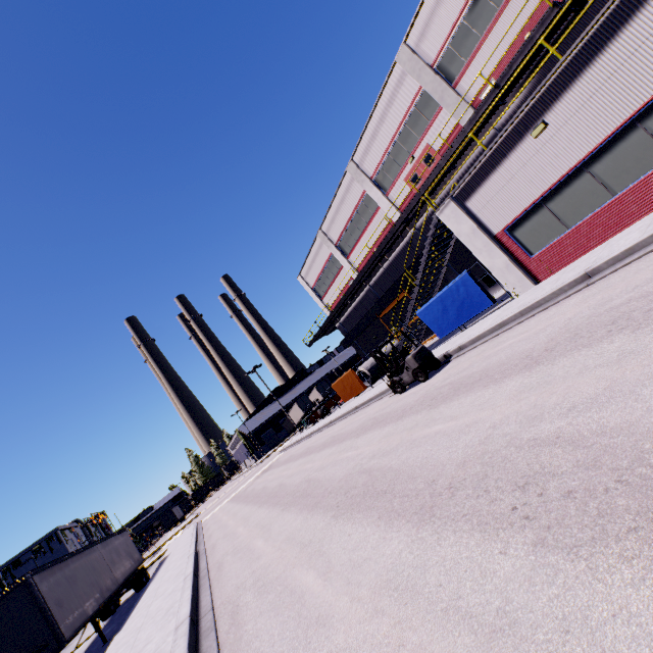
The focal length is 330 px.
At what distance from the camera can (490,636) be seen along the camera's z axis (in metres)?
2.35

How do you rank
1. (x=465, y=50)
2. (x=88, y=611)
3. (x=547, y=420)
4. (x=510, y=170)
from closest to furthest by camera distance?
1. (x=547, y=420)
2. (x=510, y=170)
3. (x=88, y=611)
4. (x=465, y=50)

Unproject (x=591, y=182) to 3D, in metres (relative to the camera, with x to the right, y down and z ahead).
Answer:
(8.43, -4.59, 10.39)

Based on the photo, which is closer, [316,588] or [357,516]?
[316,588]

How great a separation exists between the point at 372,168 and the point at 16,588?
29183mm

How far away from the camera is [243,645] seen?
4793 millimetres

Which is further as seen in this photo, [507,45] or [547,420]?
[507,45]

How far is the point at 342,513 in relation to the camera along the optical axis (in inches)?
262

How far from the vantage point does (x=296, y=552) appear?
21.6ft

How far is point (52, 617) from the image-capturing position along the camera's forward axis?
37.5 ft

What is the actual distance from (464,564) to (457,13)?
2389cm

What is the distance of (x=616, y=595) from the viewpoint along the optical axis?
2.01m

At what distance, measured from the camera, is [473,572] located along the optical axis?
295cm

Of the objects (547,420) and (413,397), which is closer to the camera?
(547,420)

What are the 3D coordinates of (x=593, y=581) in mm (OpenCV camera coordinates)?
(1780, 1698, 2178)

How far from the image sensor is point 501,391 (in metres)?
6.31

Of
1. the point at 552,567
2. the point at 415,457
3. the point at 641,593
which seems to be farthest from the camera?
the point at 415,457

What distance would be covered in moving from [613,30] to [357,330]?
89.5 feet

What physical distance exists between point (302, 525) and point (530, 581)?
6409 millimetres

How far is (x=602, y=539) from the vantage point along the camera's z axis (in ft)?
7.81

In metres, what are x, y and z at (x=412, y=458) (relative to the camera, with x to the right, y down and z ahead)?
(1.73, 2.64, 6.54)

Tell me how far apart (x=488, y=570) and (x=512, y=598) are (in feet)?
1.28

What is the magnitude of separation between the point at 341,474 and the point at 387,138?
2266 cm
